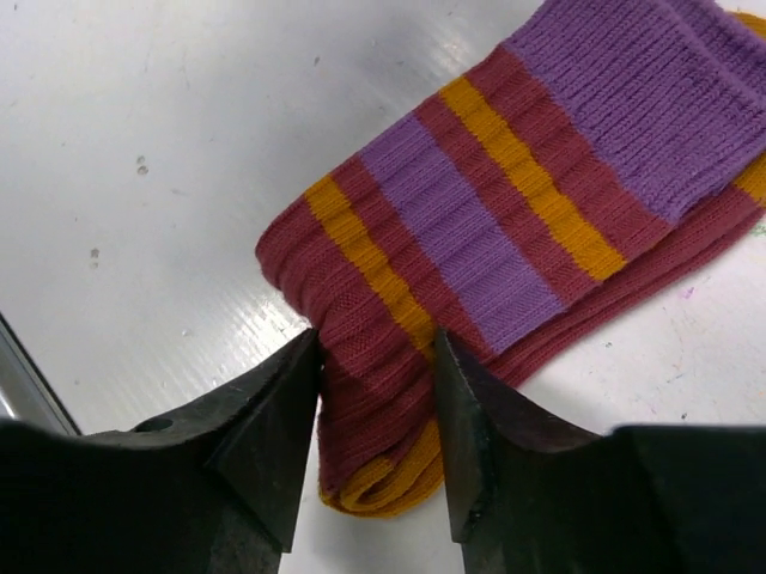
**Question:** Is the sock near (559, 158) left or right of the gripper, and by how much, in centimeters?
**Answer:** 5.3 centimeters to the right

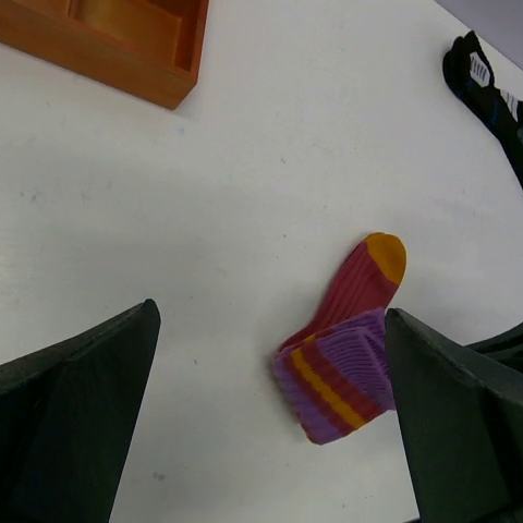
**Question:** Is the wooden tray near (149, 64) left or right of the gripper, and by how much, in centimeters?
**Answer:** 9.5 centimeters to the left

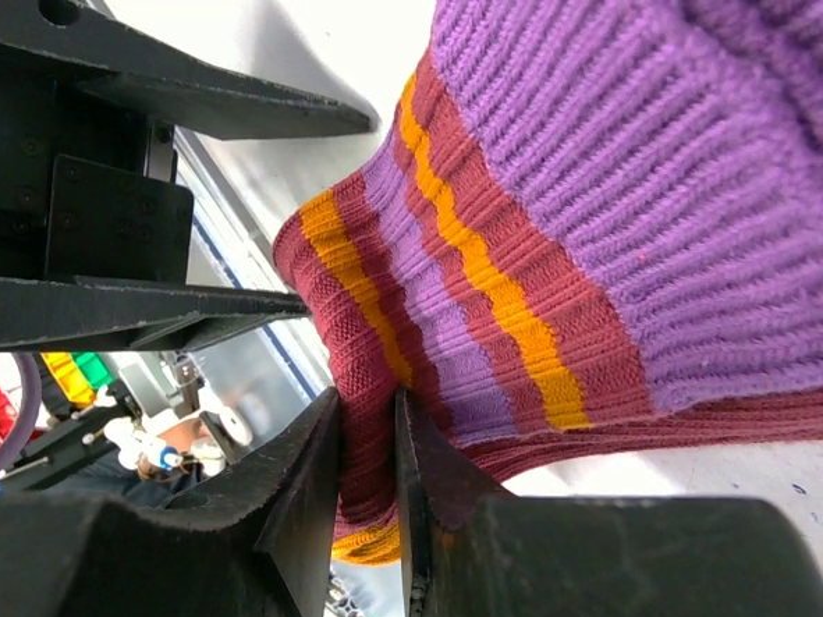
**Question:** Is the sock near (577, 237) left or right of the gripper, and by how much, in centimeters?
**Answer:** 3.5 centimeters to the right

